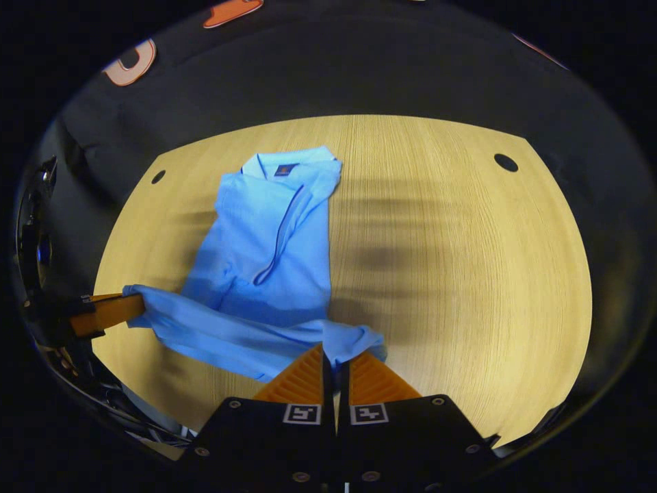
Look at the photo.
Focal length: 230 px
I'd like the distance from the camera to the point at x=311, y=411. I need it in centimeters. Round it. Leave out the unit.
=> 6
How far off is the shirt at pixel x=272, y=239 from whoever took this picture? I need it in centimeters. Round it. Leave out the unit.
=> 28
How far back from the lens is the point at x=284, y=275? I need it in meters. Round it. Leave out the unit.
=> 0.26
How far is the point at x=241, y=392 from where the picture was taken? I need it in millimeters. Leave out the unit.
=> 197
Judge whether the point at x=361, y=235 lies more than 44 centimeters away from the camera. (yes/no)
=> No.
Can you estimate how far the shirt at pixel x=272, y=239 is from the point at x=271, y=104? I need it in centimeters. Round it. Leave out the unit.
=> 37
